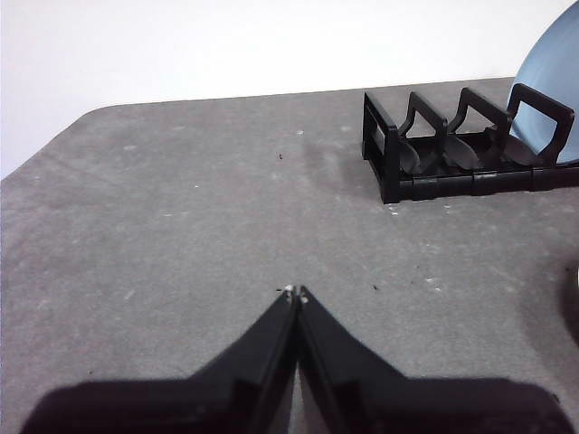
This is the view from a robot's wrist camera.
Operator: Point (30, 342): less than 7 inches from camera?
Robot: No
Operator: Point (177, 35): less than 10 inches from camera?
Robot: No
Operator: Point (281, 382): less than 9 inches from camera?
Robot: Yes
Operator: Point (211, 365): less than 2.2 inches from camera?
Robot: No
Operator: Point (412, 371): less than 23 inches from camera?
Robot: Yes
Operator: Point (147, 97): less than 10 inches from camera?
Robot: No
